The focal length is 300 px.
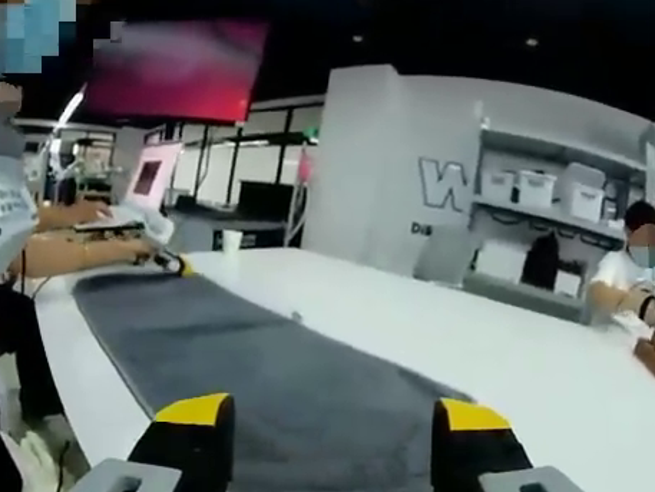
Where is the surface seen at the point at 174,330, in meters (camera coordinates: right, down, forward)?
(-0.239, 0.129, 0.419)

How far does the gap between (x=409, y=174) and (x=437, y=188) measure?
32.2 centimetres

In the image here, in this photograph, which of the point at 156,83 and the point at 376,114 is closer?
the point at 156,83

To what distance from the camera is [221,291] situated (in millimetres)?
652

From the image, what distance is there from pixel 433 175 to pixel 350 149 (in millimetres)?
889

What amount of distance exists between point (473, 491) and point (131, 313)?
0.544 meters

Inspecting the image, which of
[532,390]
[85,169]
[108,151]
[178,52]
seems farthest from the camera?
[108,151]

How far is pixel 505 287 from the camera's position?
1.886 metres

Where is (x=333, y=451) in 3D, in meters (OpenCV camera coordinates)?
(0.006, 0.192, 0.240)

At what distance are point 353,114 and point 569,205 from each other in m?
2.260

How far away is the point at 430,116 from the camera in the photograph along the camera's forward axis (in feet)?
9.023

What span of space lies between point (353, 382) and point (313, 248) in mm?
2898

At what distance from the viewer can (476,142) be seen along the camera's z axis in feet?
8.303

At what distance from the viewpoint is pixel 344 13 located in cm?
197.9

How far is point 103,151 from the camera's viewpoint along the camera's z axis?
4.342 m

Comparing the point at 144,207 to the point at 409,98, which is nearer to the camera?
the point at 144,207

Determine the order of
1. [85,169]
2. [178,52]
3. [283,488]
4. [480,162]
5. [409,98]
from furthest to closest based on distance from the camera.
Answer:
[85,169] > [409,98] > [480,162] > [178,52] > [283,488]

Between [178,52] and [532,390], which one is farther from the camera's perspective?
[178,52]

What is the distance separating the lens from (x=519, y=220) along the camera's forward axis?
2.336 meters

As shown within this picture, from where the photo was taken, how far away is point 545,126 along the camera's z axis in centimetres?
213.8

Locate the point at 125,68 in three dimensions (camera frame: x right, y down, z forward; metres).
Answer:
(-0.634, -0.581, 0.690)

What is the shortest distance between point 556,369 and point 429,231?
95.69 inches

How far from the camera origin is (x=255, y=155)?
4.620 metres
